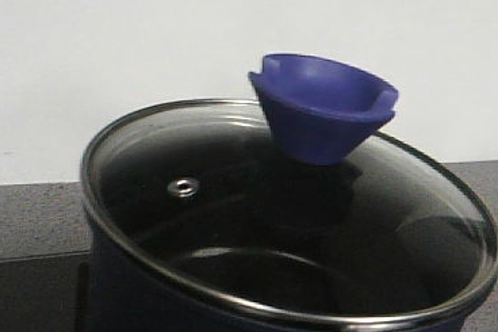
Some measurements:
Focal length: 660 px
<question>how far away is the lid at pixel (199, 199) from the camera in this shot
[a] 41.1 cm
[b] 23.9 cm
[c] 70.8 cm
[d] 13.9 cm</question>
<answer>b</answer>
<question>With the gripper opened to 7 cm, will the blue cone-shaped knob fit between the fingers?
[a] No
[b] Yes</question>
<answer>b</answer>
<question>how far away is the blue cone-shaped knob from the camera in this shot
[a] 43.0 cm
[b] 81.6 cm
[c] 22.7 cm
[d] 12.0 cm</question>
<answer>c</answer>
